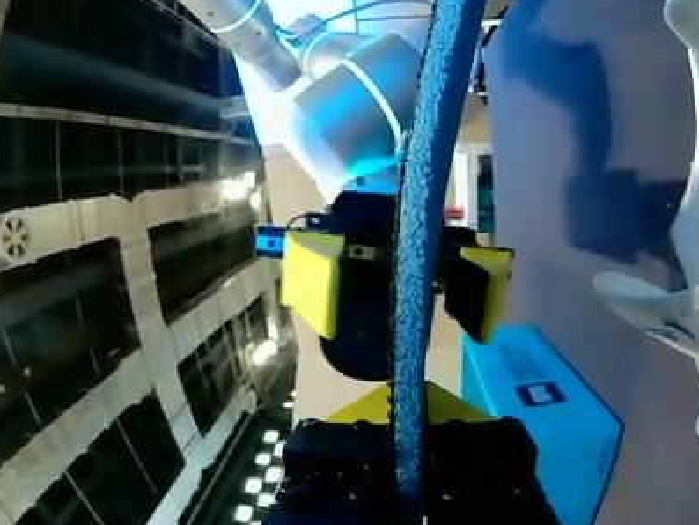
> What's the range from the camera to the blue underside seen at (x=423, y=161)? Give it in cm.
5.9
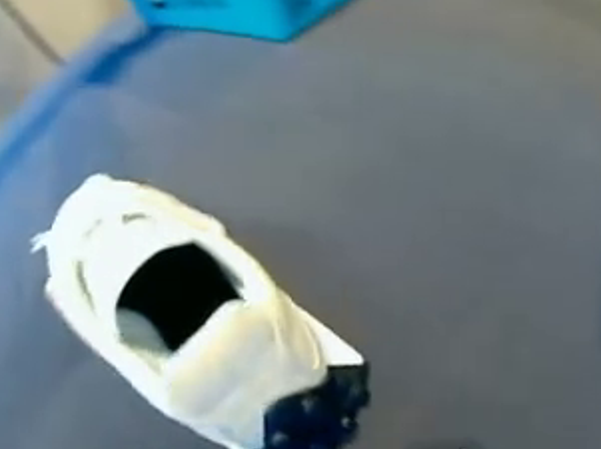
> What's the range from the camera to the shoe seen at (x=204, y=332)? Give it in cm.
14.2
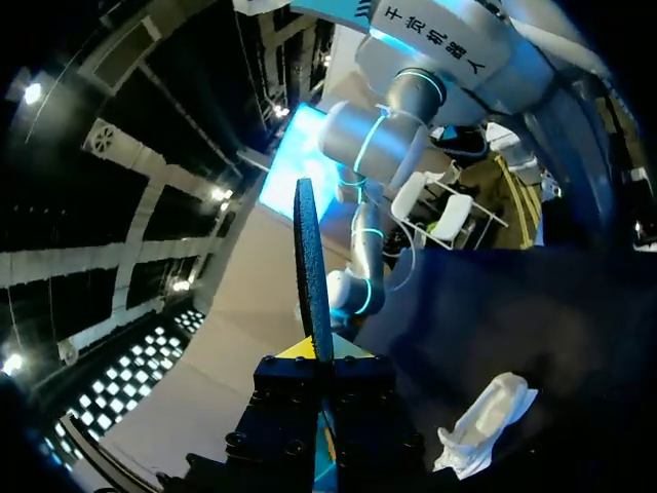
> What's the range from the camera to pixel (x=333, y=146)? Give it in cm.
33.3
